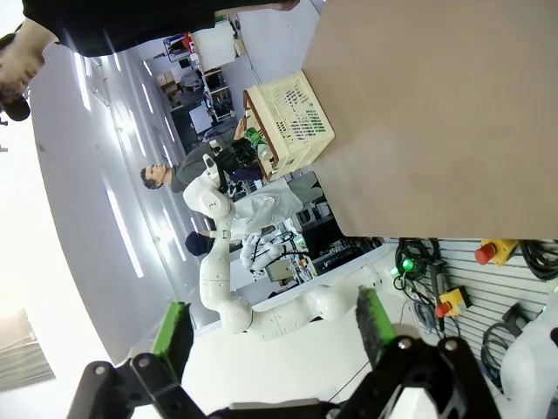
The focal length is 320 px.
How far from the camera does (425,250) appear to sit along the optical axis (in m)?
0.948

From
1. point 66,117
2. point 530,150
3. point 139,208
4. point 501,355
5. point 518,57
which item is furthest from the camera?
point 139,208

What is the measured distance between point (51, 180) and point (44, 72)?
4.073 feet

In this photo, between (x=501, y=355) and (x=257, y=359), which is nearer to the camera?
(x=501, y=355)

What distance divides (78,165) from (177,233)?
2.756 metres

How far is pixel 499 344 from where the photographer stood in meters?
0.673

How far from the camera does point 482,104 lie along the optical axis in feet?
1.204

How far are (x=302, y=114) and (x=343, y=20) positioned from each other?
371mm

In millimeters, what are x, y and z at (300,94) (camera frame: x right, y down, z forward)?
(67, -384, 939)

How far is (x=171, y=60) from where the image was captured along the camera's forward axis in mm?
5662

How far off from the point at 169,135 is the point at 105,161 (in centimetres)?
260.4

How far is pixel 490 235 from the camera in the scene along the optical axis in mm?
458

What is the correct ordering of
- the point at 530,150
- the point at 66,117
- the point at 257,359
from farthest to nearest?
the point at 66,117
the point at 257,359
the point at 530,150

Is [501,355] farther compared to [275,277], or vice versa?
[275,277]

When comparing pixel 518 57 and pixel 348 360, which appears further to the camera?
pixel 348 360

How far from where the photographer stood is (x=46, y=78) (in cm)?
225.2

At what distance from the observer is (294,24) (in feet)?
9.379

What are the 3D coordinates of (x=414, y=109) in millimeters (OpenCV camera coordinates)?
(256, -202, 532)

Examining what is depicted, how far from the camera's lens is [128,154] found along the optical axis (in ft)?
13.670

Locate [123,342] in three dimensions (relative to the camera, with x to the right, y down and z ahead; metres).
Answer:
(-1.287, 1.041, 2.222)

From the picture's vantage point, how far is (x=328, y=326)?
203.4 cm

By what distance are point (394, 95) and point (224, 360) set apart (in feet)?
6.356

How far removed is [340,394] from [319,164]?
1.725m
